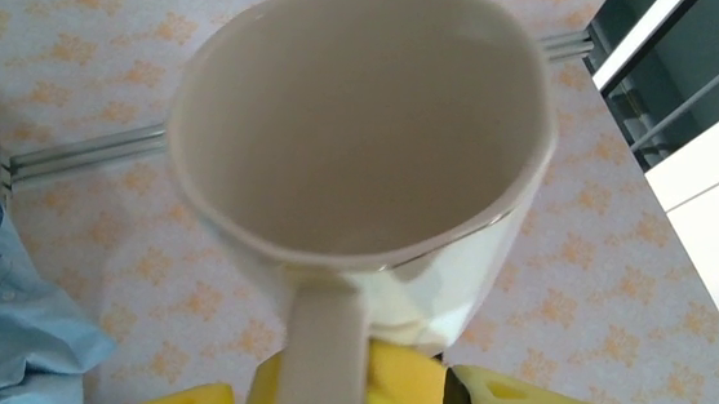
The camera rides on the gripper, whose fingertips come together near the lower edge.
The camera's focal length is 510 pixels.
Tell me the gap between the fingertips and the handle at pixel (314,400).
I'd put it at 10 millimeters.
